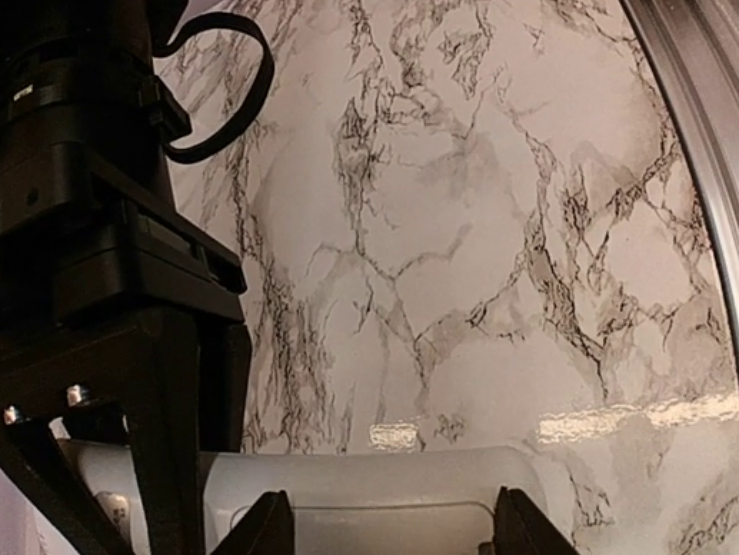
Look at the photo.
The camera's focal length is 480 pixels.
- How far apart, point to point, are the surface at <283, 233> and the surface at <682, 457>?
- 288 millimetres
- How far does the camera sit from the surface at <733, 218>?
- 192 millimetres
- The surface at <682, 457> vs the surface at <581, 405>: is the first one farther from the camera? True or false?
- false
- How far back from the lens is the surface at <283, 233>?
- 347 millimetres
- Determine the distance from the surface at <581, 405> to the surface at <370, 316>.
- 131 millimetres
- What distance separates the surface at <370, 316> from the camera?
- 286 millimetres
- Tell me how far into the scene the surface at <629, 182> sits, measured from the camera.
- 227 millimetres
